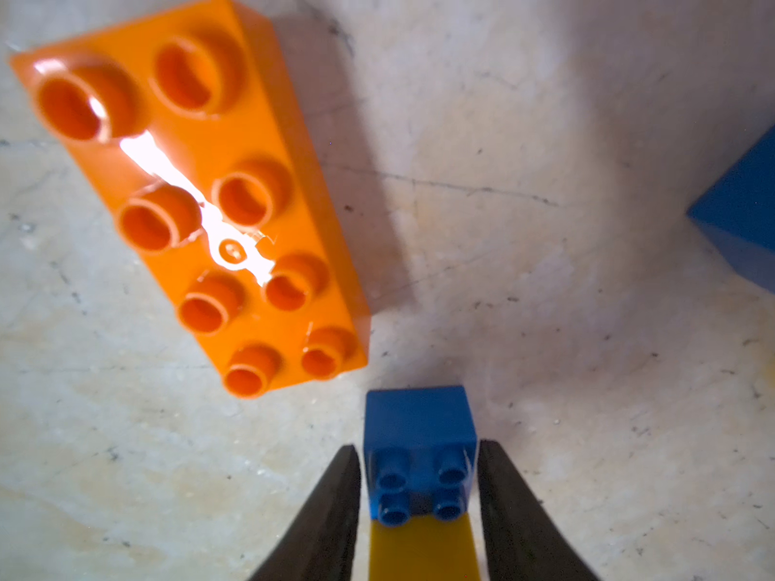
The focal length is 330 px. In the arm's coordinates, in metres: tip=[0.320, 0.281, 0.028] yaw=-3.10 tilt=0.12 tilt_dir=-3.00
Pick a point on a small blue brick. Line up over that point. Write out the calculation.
Small blue brick: pixel (420, 436)
Where the gripper would land: (417, 471)
Offset right in the image ≈ 0.001 m
Offset up in the image ≈ 0.014 m
Image right, in the arm's axes = (cos(yaw), sin(yaw)) = (cos(-3.10), sin(-3.10)) = (-0.999, -0.042)
Image up, in the arm's axes = (-sin(yaw), cos(yaw)) = (0.042, -0.999)
Move = offset right · image right + offset up · image up = 0.001 · (-0.999, -0.042) + 0.014 · (0.042, -0.999) = (0.000, -0.014) m
Target = tip + move = (0.320, 0.281) + (0.000, -0.014) = (0.320, 0.267) m
Distance to move = √(0.000² + (-0.014)²) = 0.014 m
Lined up before moving (within 0.02 m)? 0.014 < 0.02, so yes
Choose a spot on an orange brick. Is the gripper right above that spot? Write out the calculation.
Orange brick: pixel (165, 99)
Where the gripper would land: (417, 471)
Offset right in the image ≈ -0.038 m
Offset up in the image ≈ 0.089 m
Image right, in the arm's axes = (cos(yaw), sin(yaw)) = (cos(-3.10), sin(-3.10)) = (-0.999, -0.042)
Image up, in the arm's axes = (-sin(yaw), cos(yaw)) = (0.042, -0.999)
Move = offset right · image right + offset up · image up = -0.038 · (-0.999, -0.042) + 0.089 · (0.042, -0.999) = (0.042, -0.087) m
Target = tip + move = (0.320, 0.281) + (0.042, -0.087) = (0.362, 0.194) m
Distance to move = √(0.042² + (-0.087)²) = 0.097 m
Lined up (within 0.02 m)? 0.097 ≥ 0.02, so no
